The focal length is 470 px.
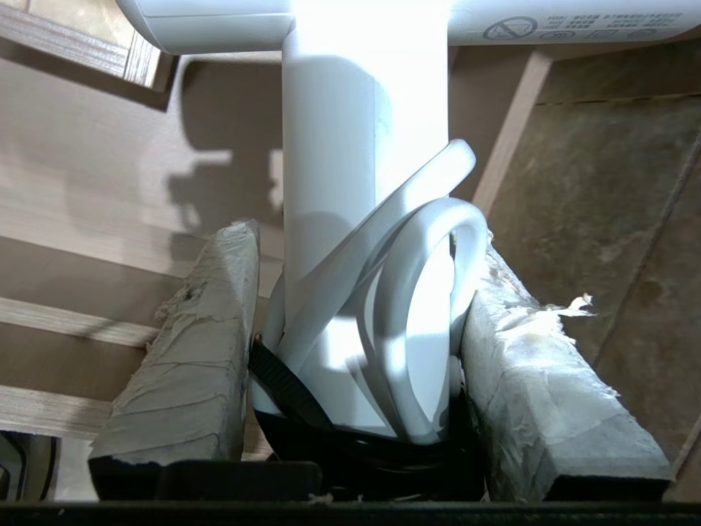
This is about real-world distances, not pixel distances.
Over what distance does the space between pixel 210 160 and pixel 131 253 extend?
0.370 ft

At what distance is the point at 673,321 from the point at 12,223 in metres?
0.513

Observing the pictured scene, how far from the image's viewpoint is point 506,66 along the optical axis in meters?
0.372

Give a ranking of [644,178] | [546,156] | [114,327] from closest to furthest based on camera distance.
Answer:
1. [114,327]
2. [644,178]
3. [546,156]

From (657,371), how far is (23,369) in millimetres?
405

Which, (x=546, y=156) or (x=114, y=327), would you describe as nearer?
(x=114, y=327)

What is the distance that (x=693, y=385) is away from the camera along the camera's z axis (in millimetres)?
307

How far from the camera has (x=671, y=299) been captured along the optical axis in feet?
1.090

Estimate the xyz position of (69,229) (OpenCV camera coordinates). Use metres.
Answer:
(-0.248, -0.030, 0.392)

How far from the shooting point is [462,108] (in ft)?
1.359

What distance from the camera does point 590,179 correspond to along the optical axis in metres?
0.419

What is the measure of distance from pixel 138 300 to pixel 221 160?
14.2 centimetres

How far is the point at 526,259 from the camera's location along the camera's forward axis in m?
0.466

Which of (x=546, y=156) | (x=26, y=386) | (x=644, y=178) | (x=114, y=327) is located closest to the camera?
(x=26, y=386)

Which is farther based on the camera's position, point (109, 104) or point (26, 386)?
point (109, 104)

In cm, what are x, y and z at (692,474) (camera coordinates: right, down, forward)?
(20.4, 12.7, 29.5)

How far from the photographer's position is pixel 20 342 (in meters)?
0.283

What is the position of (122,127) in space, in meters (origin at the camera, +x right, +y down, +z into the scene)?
(-0.193, -0.114, 0.380)

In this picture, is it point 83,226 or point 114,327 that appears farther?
point 83,226

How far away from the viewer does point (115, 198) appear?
15.55 inches

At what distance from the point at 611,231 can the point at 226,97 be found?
0.334m

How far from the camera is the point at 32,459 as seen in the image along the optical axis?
50.0 cm
